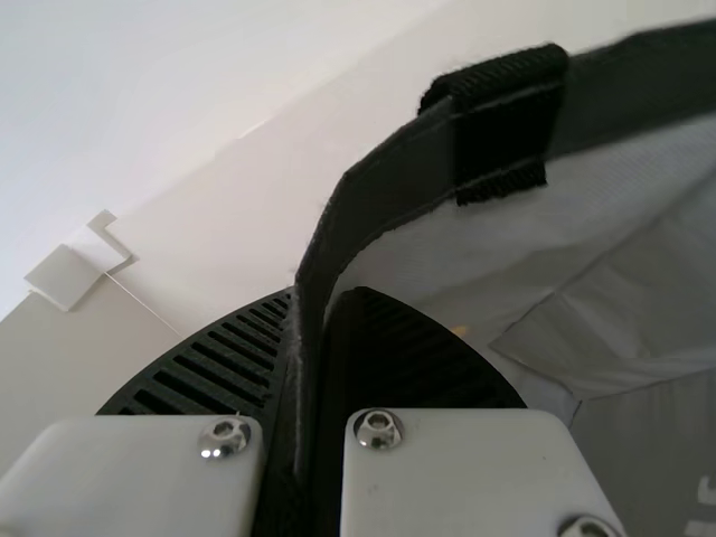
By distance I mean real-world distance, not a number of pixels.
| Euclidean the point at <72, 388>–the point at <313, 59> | 49.8 cm |
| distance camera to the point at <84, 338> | 57.7 cm |
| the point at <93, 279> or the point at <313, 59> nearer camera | the point at <313, 59> |
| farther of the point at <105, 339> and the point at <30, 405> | the point at <105, 339> |
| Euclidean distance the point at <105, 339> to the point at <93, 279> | 8.8 cm |
